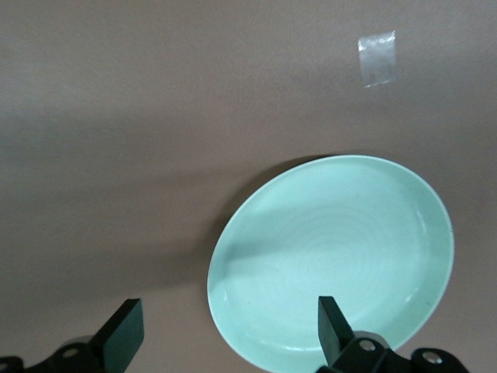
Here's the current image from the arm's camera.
To center the gripper on the plate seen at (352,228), go left or right? Use a full sentence.
In the photo, the plate is found to the right of the gripper.
what's the forward distance to the plate from the fingertips along the gripper's pointing direction
In metres, please. Use a full sentence.
The axial distance from the jaws to the plate is 0.07m.
In this camera frame, is the plate above or below where the gripper is pointing, i.e. should it move up or down? Use a full sentence.
Pointing the TCP at the plate means moving it in the image up.
